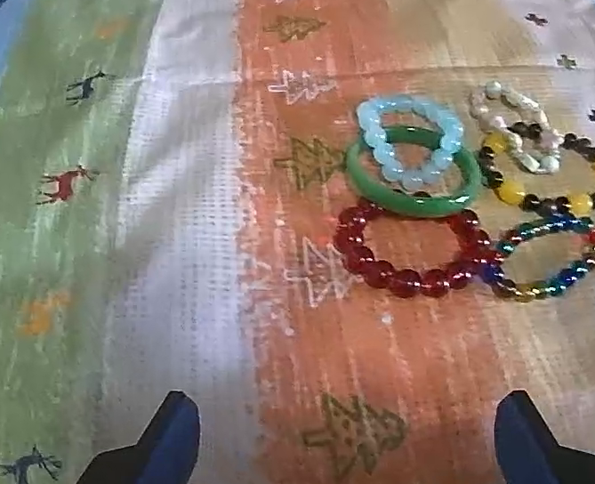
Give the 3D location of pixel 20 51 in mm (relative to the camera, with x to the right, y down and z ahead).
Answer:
(-222, -152, 376)

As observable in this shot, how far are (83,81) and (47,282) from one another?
160 mm

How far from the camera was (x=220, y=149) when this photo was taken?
302 mm

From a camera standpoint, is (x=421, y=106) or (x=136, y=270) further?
(x=421, y=106)

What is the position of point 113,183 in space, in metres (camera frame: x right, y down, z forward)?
(-0.102, -0.032, 0.289)

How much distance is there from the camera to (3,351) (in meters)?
0.231

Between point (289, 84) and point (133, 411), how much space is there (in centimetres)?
21.9

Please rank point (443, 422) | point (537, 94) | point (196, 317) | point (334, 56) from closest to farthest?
point (443, 422) < point (196, 317) < point (537, 94) < point (334, 56)

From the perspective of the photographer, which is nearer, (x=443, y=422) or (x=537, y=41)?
(x=443, y=422)

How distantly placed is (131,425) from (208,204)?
0.119 m

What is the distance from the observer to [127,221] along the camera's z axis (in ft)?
0.897

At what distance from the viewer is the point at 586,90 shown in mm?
330

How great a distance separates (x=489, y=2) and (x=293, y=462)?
14.67 inches

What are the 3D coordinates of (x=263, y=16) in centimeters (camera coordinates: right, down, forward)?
(-2.7, -16.9, 38.5)

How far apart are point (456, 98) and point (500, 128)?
1.62 inches

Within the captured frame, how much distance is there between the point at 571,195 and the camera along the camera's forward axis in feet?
0.906

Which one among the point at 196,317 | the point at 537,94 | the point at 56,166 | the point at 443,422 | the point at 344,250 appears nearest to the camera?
the point at 443,422

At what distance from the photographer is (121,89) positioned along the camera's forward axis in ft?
1.103

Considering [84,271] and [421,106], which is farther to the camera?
[421,106]

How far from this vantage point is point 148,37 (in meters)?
0.372

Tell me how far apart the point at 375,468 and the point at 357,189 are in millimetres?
144

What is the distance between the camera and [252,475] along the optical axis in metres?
0.199

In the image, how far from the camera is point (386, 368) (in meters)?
0.227
